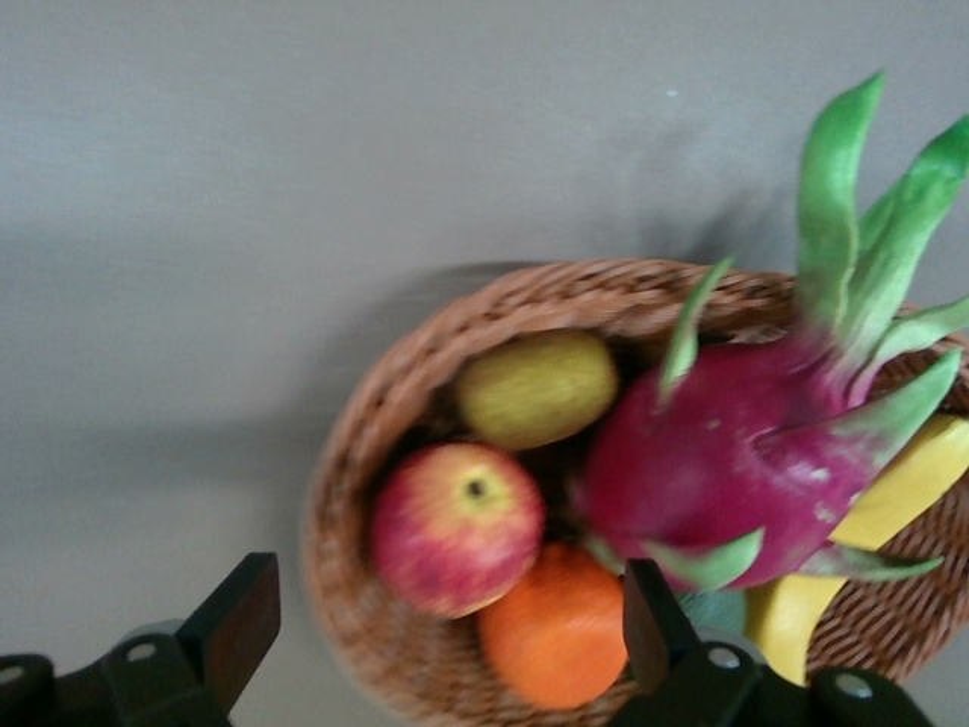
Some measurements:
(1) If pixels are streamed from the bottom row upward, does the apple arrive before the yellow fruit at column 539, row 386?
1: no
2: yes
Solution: 2
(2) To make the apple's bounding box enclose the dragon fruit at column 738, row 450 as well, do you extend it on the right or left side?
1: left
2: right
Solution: 2
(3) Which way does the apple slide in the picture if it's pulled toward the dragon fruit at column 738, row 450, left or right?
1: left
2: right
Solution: 2
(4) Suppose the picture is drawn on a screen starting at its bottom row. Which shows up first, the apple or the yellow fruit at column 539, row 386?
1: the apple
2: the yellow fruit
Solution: 1
